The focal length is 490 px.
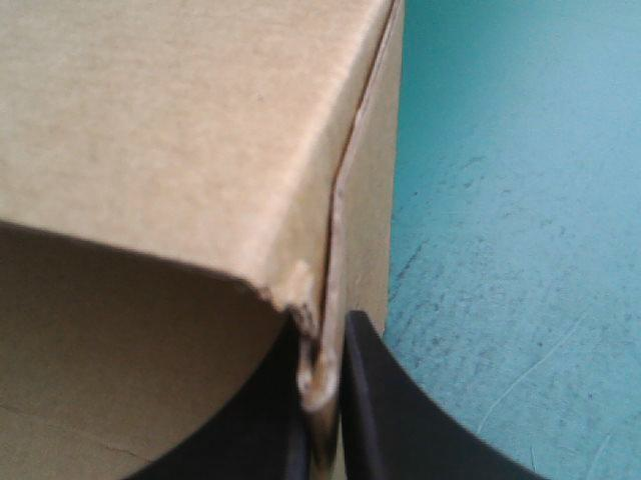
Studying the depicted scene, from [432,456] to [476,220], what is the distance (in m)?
0.25

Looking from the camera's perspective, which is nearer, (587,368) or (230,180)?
(230,180)

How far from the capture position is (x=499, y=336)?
0.26 m

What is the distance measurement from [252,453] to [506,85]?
34.5 cm

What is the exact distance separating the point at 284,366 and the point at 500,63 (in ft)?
1.11

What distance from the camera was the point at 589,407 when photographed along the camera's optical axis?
239 millimetres

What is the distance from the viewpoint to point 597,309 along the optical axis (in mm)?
263

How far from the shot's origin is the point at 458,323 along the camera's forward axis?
268mm

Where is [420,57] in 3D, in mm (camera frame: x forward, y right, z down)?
(380, 77, -122)

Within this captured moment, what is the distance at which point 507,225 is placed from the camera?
0.970 ft

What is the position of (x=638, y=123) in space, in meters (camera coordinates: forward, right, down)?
(0.322, 0.206, -0.060)

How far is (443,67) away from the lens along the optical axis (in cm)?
37.1

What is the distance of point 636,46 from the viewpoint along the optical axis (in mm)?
358

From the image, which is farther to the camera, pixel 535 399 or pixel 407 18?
pixel 407 18

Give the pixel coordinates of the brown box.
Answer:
(171,130)

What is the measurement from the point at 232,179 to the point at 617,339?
0.25 meters

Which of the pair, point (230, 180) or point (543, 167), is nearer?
point (230, 180)

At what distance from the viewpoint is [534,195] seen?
0.30 metres
